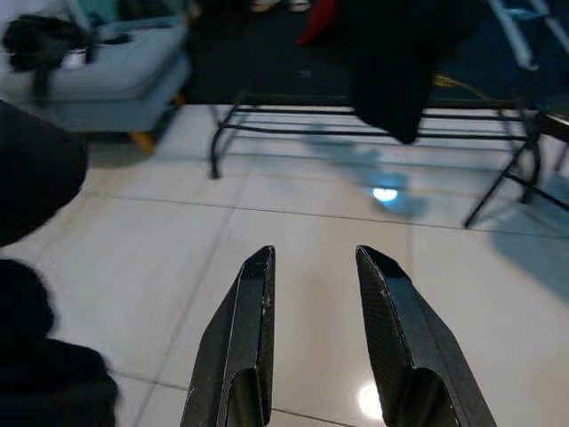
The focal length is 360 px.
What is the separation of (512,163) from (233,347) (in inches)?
38.67

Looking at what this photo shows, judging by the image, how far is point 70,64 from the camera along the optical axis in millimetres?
1122

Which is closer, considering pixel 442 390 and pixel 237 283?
pixel 442 390

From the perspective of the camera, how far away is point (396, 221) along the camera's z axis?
1.00m

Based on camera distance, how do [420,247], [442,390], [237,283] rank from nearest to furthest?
1. [442,390]
2. [237,283]
3. [420,247]

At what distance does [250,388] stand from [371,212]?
1002mm

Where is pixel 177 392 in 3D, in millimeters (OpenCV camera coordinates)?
(-232, 397, 767)

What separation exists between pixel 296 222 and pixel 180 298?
1.238 feet

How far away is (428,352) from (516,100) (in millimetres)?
1288

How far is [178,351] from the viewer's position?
2.701 feet

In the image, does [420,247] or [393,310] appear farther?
[420,247]

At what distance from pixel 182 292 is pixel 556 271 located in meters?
0.92

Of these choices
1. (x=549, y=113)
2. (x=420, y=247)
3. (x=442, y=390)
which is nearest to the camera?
(x=442, y=390)

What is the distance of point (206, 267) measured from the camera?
3.161ft

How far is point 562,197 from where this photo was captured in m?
0.99

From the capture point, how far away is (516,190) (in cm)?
103.1

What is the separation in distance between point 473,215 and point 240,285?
0.99 m

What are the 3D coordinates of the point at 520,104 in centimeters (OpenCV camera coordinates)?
(70.9, -31.3, 106.7)

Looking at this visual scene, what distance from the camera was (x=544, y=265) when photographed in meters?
0.87

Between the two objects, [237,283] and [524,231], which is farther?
[524,231]

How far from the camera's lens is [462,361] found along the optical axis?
2.66 inches

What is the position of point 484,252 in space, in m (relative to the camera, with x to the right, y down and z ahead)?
(0.508, 0.110, 0.905)

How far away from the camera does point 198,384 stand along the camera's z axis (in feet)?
0.21
